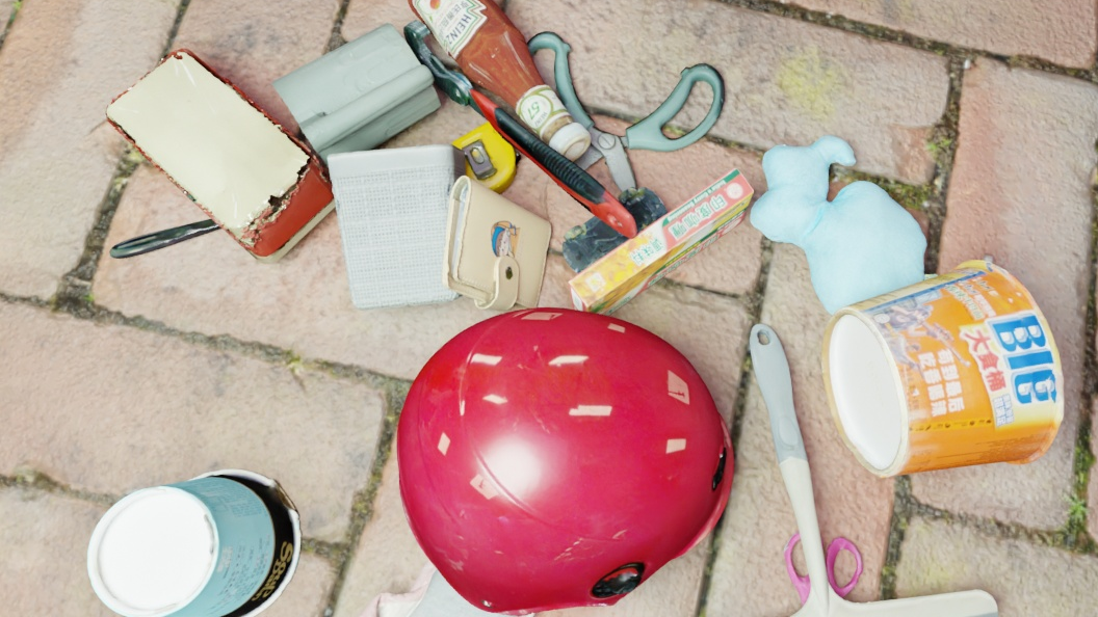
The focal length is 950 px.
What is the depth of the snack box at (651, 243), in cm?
73.9
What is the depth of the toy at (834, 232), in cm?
76.6
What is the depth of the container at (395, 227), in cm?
71.8
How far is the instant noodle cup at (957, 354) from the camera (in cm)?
67.7
